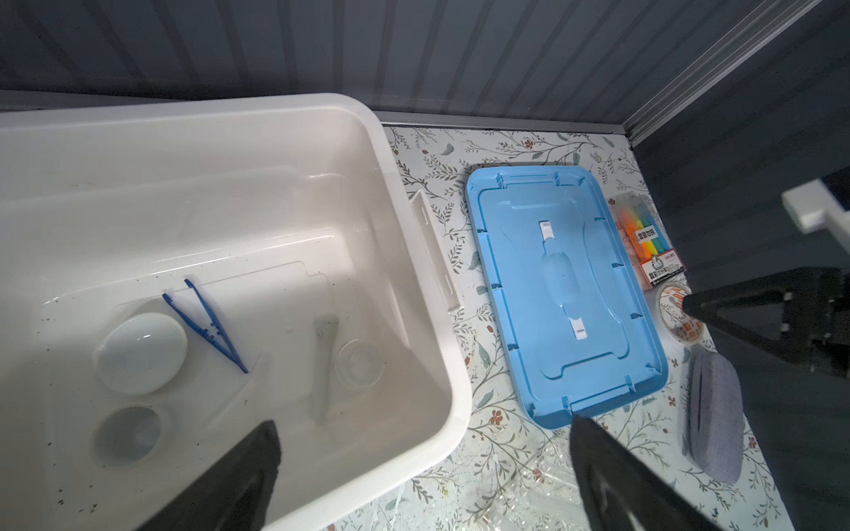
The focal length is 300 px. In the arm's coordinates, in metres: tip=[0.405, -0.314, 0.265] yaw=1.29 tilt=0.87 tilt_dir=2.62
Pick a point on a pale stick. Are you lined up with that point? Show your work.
Pale stick: pixel (324, 363)
Going straight down, the gripper lands at: (358, 405)
Offset right in the picture ≈ -0.037 m
Offset up in the picture ≈ 0.039 m
Picture right, in the arm's axes = (cos(yaw), sin(yaw)) = (cos(1.29), sin(1.29)) = (0.277, 0.961)
Picture up, in the arm's axes = (-sin(yaw), cos(yaw)) = (-0.961, 0.277)
Move = offset right × picture right + offset up × picture up = -0.037 × (0.277, 0.961) + 0.039 × (-0.961, 0.277) = (-0.048, -0.025) m
Goal = tip + move = (0.405, -0.314) + (-0.048, -0.025) = (0.357, -0.339) m
Distance to move = √((-0.048)² + (-0.025)²) = 0.054 m
Lined up (within 0.02 m)? 0.054 ≥ 0.02, so no
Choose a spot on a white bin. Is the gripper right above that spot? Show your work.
White bin: pixel (404, 257)
Going straight down, the gripper lands at: (358, 405)
Offset right in the picture ≈ 0.011 m
Offset up in the picture ≈ 0.093 m
Picture right, in the arm's axes = (cos(yaw), sin(yaw)) = (cos(1.29), sin(1.29)) = (0.277, 0.961)
Picture up, in the arm's axes = (-sin(yaw), cos(yaw)) = (-0.961, 0.277)
Move = offset right × picture right + offset up × picture up = 0.011 × (0.277, 0.961) + 0.093 × (-0.961, 0.277) = (-0.086, 0.036) m
Goal = tip + move = (0.405, -0.314) + (-0.086, 0.036) = (0.319, -0.278) m
Distance to move = √((-0.086)² + 0.036²) = 0.093 m
Lined up (within 0.02 m)? 0.093 ≥ 0.02, so no
